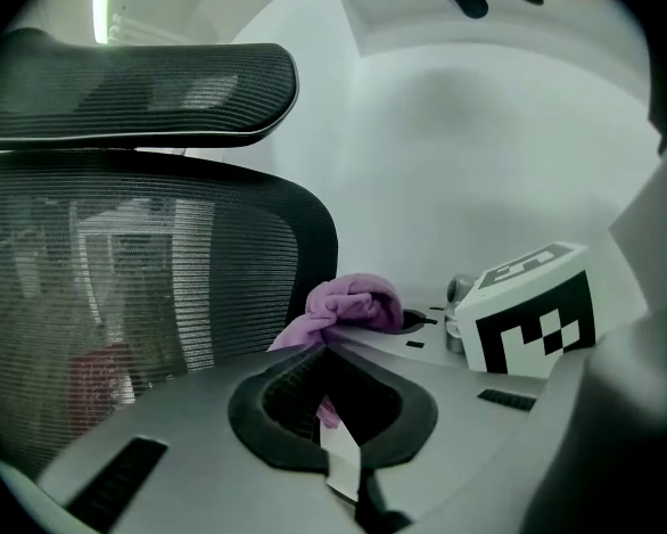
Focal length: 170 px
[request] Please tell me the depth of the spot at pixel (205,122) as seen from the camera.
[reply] roughly 8.0 cm
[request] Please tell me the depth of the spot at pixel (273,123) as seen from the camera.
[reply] roughly 10.3 cm
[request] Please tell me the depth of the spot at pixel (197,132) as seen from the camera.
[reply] roughly 7.9 cm
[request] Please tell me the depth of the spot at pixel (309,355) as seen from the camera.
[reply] roughly 8.8 cm
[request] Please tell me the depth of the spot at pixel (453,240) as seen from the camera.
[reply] roughly 21.5 cm
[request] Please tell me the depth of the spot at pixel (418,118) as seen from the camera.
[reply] roughly 20.6 cm
